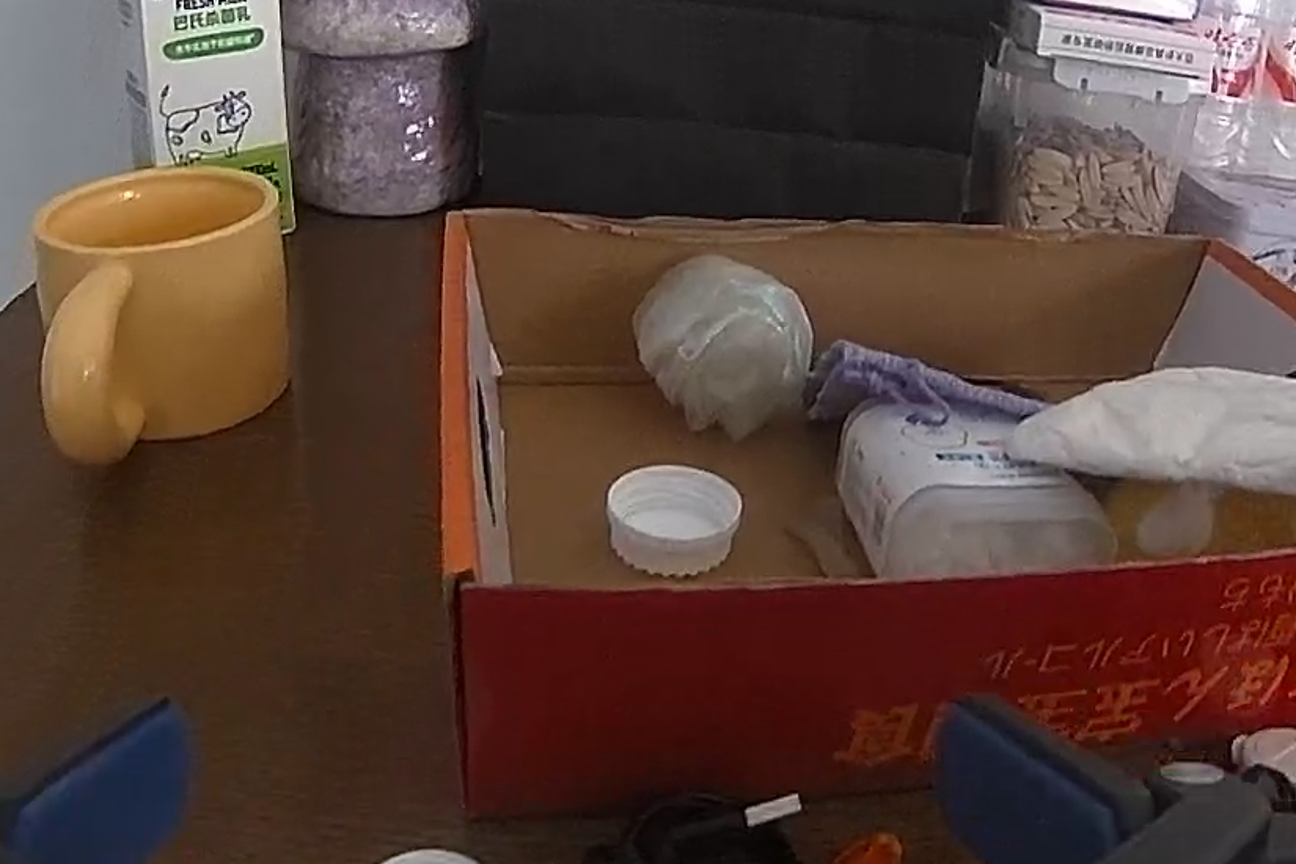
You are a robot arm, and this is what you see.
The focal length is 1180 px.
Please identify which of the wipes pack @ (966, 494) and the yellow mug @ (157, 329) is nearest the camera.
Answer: the wipes pack
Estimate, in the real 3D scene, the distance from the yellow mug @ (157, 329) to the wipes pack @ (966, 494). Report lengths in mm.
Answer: 267 mm
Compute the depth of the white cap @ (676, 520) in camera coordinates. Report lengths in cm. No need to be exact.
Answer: 35 cm
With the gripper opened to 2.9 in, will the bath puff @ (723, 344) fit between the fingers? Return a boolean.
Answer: true
